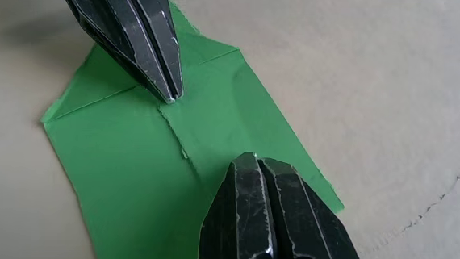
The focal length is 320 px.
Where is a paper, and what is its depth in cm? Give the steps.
Position in the image: (146, 161)
Opposite edges: (80, 205), (269, 98)
Apparent size = √((269 − 80)² + (205 − 98)²) = 217 px
Real size ≈ 7.3 cm
Depth = focal length × real size / apparent size = 320 × 7.3 / 217 = 10.8 cm
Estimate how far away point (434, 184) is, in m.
0.105
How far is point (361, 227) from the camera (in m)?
0.095
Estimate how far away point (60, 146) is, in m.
0.106
